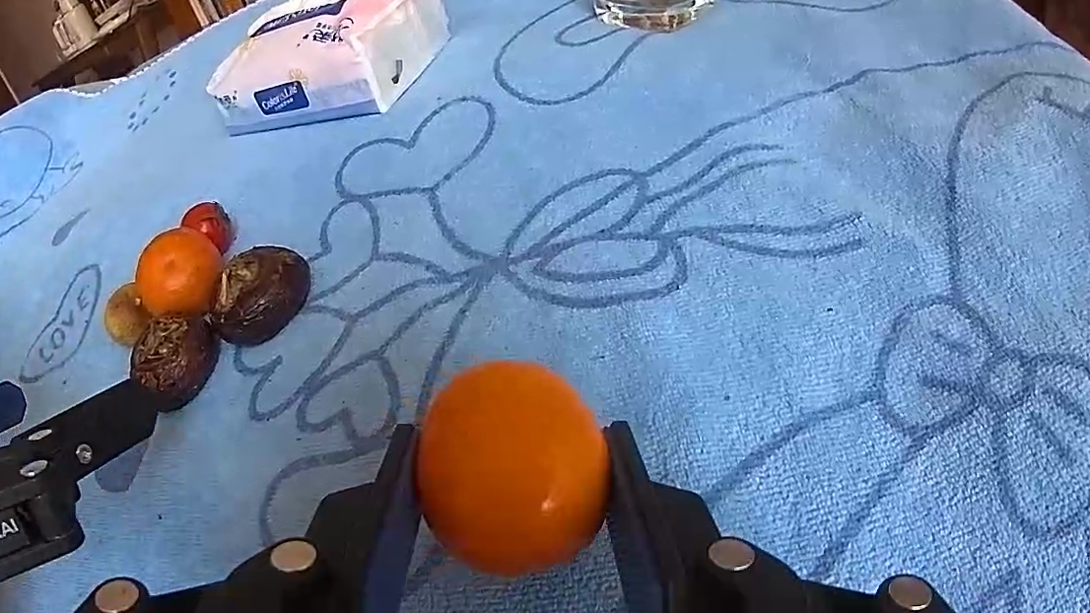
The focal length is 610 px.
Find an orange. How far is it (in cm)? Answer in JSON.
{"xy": [514, 460], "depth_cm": 10.2}
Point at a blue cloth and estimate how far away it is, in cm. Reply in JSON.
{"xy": [892, 287], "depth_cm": 14.5}
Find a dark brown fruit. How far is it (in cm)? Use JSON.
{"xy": [262, 287], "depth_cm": 20.2}
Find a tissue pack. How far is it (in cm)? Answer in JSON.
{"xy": [333, 60], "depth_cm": 28.0}
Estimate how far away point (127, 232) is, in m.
0.307
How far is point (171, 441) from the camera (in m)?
0.188
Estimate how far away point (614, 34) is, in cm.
28.3
